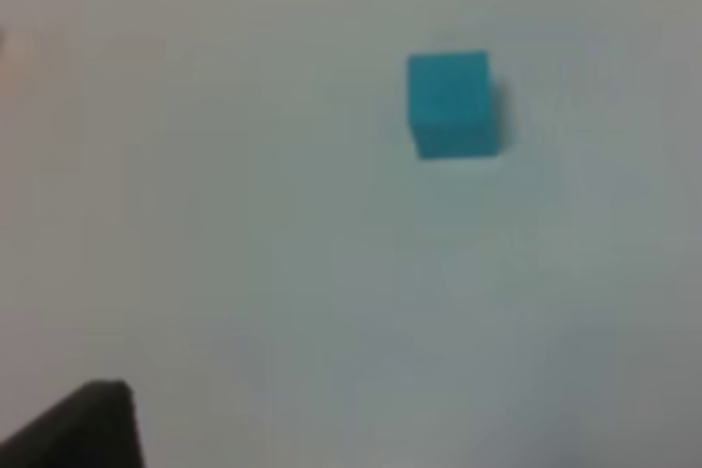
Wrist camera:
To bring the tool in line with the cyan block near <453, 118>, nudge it right.
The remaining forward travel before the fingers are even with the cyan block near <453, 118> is 23cm.
